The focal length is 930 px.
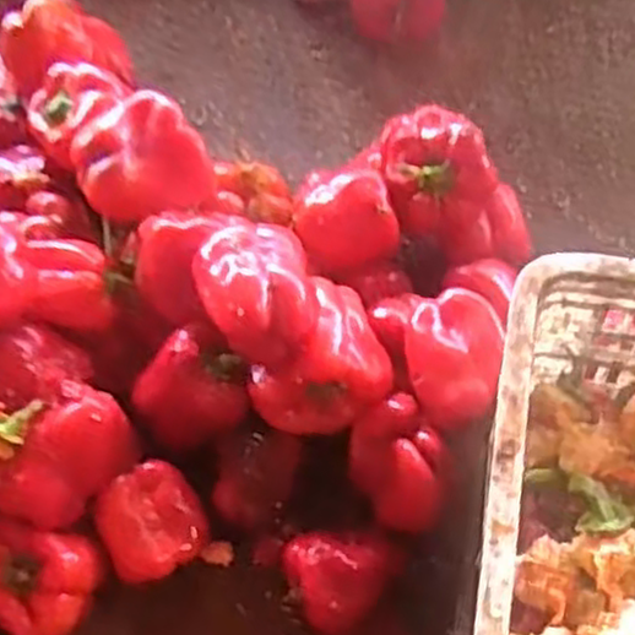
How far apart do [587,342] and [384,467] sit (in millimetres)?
189

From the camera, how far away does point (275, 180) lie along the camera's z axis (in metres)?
0.844

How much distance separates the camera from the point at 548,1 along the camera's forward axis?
3.514ft

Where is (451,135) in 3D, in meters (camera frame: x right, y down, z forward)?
(0.113, -0.153, 0.782)

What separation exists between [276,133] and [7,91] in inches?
10.51

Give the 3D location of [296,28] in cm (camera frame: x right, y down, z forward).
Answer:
(-2.3, -32.7, 107.1)

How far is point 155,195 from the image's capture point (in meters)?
0.780

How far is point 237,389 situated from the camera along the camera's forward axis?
723 mm

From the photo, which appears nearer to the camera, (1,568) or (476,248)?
(1,568)

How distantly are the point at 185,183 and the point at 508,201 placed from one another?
0.284 m

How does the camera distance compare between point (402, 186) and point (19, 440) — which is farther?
point (402, 186)

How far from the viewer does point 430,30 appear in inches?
40.83

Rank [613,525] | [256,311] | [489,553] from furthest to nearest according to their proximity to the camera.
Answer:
[256,311] > [613,525] > [489,553]

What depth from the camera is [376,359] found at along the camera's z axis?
711mm

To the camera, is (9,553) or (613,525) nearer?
(613,525)

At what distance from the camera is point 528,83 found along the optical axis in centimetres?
100.1

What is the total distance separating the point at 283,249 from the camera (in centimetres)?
70.5

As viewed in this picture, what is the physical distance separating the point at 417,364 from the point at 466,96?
40.5 centimetres

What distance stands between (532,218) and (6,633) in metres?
0.594

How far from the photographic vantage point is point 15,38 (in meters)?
0.890

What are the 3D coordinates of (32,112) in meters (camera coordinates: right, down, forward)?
(-0.256, -0.185, 0.867)

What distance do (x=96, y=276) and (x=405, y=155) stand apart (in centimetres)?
27.6

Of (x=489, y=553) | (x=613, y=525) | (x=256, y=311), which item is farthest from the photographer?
(x=256, y=311)
